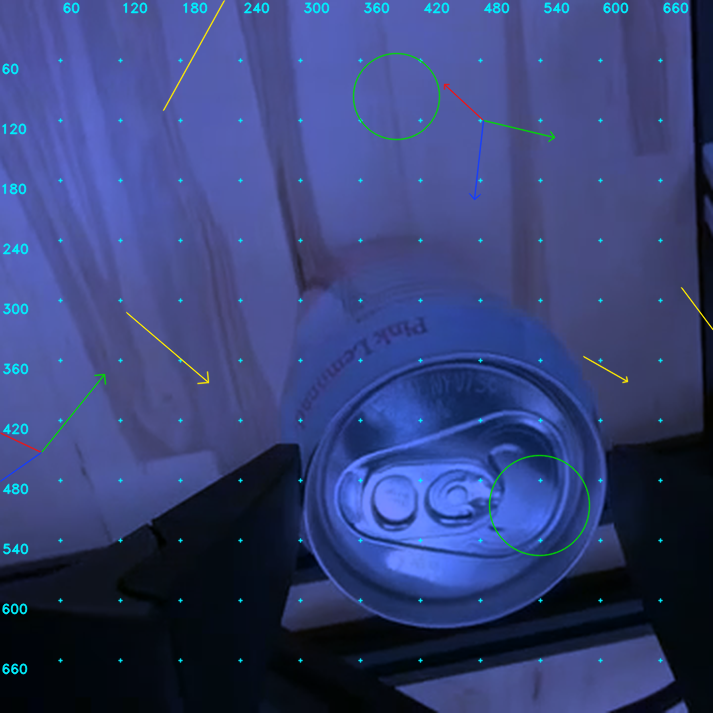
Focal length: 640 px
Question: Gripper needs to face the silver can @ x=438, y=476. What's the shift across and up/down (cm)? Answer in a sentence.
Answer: Aligning the claw with the silver can @ x=438, y=476 in the end effector's frame takes 0.2cm left and 0.7cm down.

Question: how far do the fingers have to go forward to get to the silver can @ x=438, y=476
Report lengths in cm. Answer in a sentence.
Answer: The forward distance from the fingertips along the approach axis to the silver can @ x=438, y=476 is 1.1cm.

